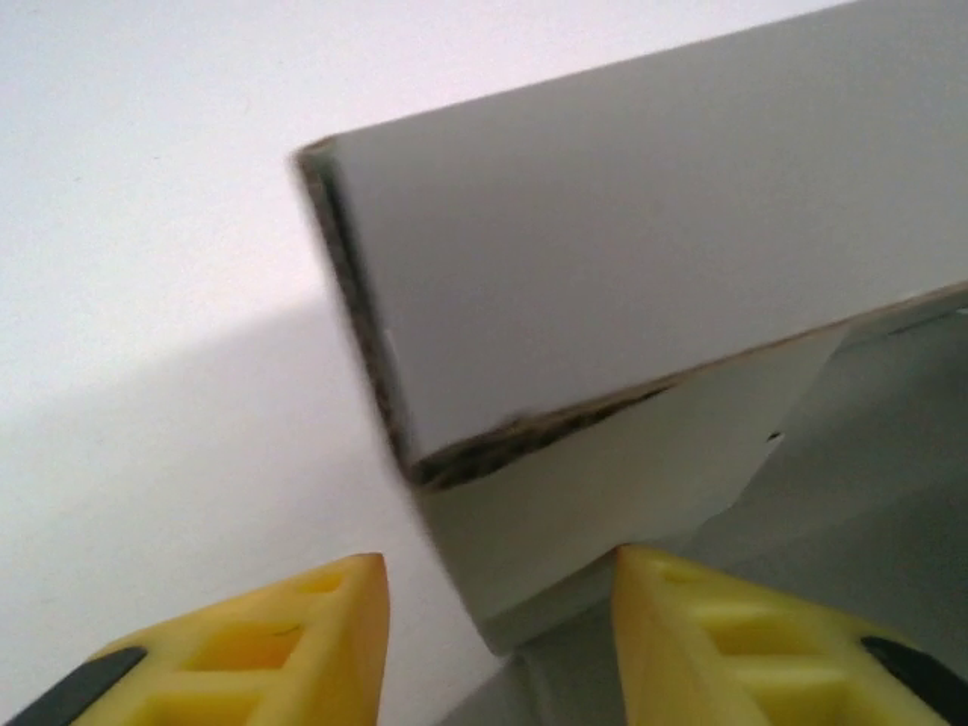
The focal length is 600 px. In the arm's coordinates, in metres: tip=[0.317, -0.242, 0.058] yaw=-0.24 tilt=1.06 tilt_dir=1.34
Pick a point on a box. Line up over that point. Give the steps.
Box: pixel (636, 257)
Where the gripper would land: (491, 582)
Gap right in the picture: about 0.014 m
Gap up in the picture: about 0.018 m
Picture right, in the arm's axes = (cos(yaw), sin(yaw)) = (cos(-0.24), sin(-0.24)) = (0.971, -0.238)
Picture up, in the arm's axes = (-sin(yaw), cos(yaw)) = (0.238, 0.971)
Move = gap right * picture right + gap up * picture up = 0.014 * (0.971, -0.238) + 0.018 * (0.238, 0.971) = (0.018, 0.014) m
New position = tip + move = (0.317, -0.242) + (0.018, 0.014) = (0.335, -0.228) m
Length of the move = sqrt(0.018^2 + 0.014^2) = 0.023 m
Lined up already (within 0.02 m)? 0.023 >= 0.02, so no
